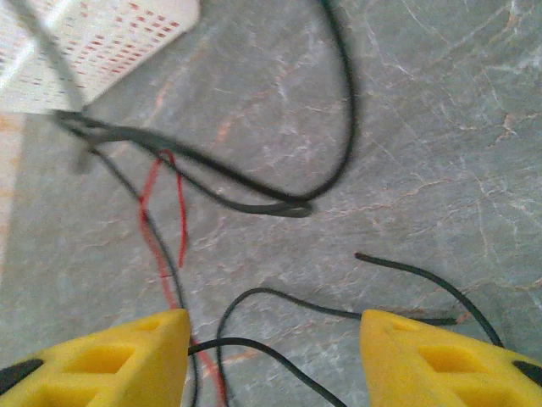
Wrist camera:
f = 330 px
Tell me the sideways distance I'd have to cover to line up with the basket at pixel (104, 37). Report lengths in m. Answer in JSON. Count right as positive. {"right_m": -0.157}
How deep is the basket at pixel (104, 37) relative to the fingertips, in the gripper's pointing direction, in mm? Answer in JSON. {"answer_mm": 268}
